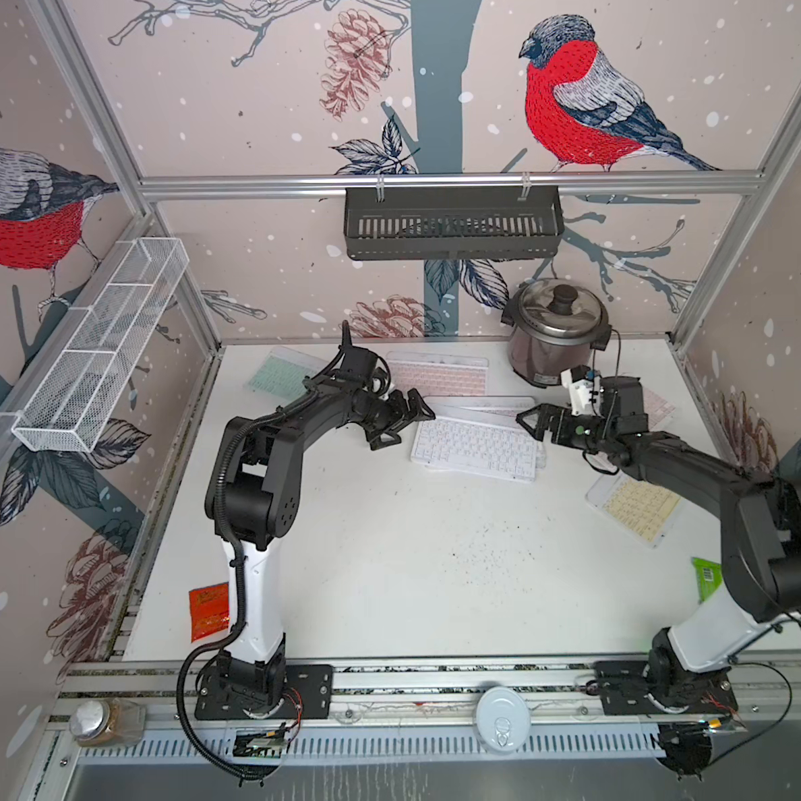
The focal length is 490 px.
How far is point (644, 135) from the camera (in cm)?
90.5
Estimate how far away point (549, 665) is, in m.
0.785
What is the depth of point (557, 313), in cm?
102.4
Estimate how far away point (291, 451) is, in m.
0.564
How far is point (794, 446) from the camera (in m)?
0.874
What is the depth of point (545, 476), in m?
1.002
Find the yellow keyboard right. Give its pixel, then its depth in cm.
(508, 453), 100.1 cm
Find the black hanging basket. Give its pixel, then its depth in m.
(382, 222), 0.956 m
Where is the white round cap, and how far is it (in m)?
(503, 715), 0.680 m
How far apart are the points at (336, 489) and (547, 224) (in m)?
0.663
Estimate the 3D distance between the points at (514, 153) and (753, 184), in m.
0.459
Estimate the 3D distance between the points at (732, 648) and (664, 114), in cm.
84.8
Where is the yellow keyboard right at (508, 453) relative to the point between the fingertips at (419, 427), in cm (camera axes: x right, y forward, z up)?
18.2, 1.0, -5.5
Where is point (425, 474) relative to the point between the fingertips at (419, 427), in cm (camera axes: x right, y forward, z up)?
1.2, 1.2, -9.8
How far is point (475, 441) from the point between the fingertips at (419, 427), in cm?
12.0
